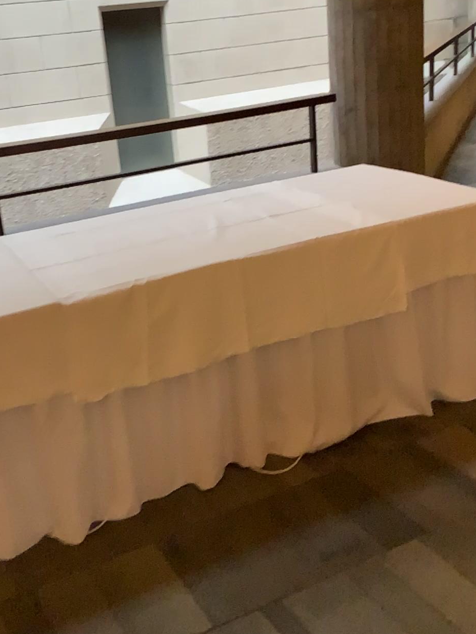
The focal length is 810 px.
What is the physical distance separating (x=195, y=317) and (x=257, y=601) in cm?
82

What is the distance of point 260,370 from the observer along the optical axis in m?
2.71

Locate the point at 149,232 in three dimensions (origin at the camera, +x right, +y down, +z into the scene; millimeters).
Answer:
(-314, -299, 2868)

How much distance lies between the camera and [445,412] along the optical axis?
307 centimetres

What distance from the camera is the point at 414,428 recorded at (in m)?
2.98

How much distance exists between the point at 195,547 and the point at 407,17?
3.19m

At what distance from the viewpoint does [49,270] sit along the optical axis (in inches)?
99.7

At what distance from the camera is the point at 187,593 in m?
2.25

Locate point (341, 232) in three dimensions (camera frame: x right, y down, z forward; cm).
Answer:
(35, -28, 272)

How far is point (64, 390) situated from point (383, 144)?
2.82 metres

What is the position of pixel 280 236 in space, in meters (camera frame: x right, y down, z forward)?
(0.14, -0.27, 2.69)

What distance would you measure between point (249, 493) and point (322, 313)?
626 mm

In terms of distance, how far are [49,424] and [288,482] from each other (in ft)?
2.63

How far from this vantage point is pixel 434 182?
3.28m

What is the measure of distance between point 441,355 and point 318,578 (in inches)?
43.4

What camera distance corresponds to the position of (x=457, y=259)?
2962 millimetres

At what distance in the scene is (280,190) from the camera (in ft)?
11.1

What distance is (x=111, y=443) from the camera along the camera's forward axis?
253 cm
